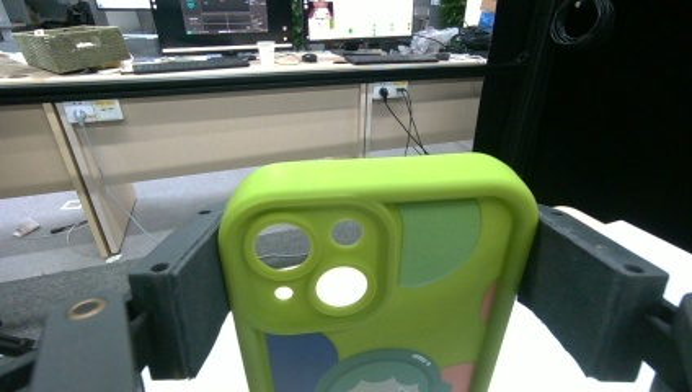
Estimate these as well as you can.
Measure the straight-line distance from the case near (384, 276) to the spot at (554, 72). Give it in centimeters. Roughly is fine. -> They're about 144 cm apart.
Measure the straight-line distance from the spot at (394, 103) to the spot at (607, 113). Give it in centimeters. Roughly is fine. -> They're about 83 cm apart.
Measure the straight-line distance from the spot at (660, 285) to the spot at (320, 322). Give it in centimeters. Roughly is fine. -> They're about 7 cm apart.
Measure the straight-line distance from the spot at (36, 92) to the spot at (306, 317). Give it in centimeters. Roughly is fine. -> They're about 117 cm apart.
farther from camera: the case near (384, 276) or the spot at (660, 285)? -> Looks like the case near (384, 276).
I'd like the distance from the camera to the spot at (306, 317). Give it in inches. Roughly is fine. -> 4 in.
